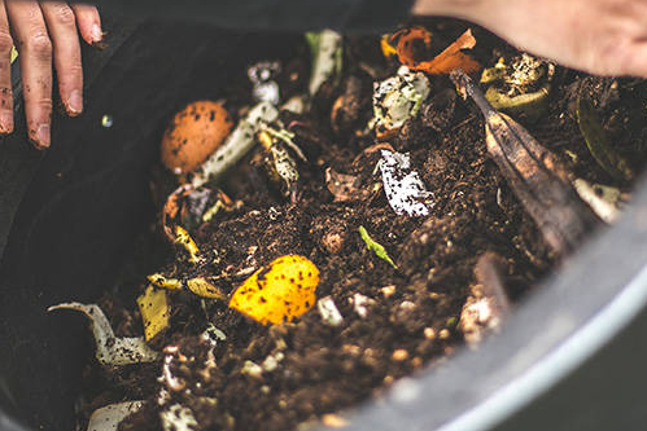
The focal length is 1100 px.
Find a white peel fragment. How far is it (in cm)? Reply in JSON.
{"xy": [109, 339], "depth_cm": 78.2}
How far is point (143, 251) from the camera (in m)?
0.865
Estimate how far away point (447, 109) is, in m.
0.783
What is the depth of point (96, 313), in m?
0.793
